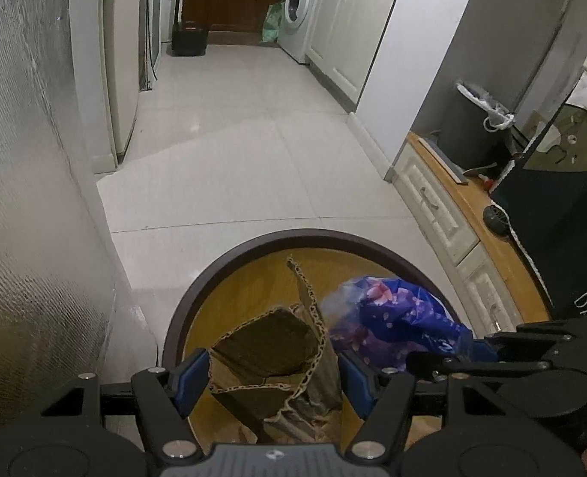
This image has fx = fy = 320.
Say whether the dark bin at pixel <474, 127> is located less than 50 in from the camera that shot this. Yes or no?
Yes.

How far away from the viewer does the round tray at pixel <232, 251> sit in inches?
9.9 in.

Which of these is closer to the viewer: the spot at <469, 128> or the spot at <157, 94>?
The spot at <469, 128>.

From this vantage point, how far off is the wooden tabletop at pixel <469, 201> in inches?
36.6 in.

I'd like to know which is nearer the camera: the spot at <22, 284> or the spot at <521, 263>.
The spot at <22, 284>.

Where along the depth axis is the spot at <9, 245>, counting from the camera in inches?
6.0 in.

